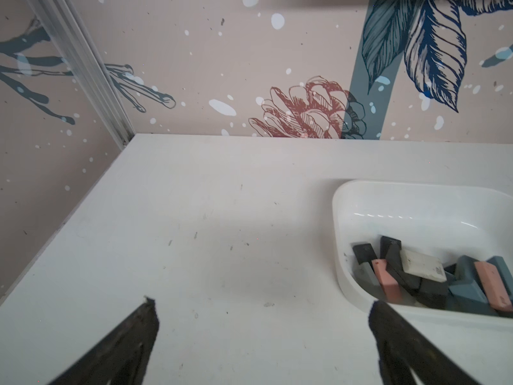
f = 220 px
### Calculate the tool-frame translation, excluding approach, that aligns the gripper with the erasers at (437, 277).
right: 7.9 in, then down: 4.2 in

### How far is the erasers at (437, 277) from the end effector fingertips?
10.0 in

